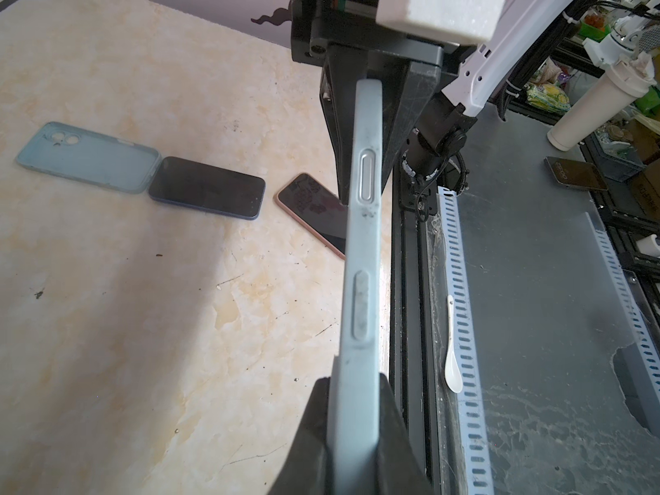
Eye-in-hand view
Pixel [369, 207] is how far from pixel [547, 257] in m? roughly 0.583 metres
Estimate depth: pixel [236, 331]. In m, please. roughly 0.347 metres
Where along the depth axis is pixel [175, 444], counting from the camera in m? roughly 0.293 metres
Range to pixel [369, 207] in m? roughly 0.090 metres
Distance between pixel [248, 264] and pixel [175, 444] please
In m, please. roughly 0.193 metres
